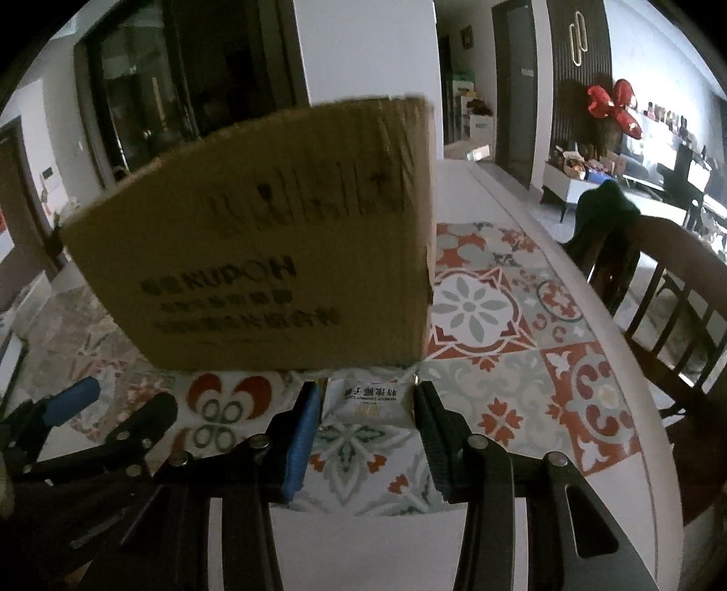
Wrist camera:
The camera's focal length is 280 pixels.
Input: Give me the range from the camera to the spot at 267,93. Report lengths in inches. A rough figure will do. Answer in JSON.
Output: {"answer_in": 42}
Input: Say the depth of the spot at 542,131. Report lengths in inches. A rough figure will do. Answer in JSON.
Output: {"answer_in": 65}
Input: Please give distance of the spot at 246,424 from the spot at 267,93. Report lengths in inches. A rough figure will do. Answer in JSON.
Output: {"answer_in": 62}
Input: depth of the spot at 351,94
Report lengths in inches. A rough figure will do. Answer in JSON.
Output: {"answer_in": 38}
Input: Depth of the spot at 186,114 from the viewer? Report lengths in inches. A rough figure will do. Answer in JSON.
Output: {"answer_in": 40}
